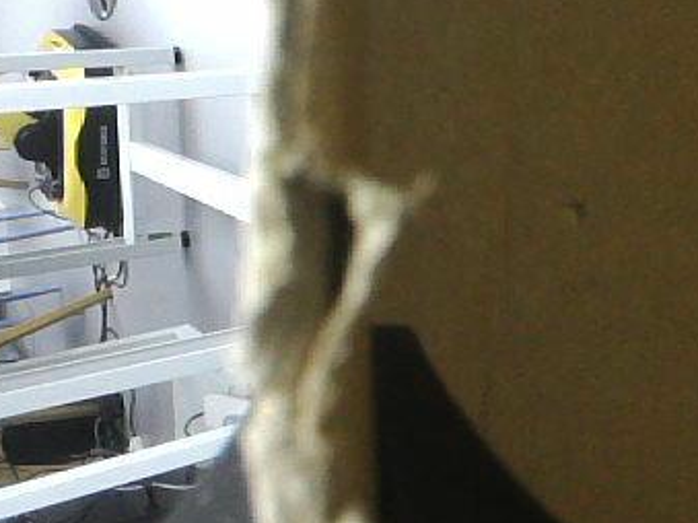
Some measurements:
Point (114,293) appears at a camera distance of 12.4 ft.
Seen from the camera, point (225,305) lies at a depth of 9.9 ft.
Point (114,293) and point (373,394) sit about 12.4 ft from each other.
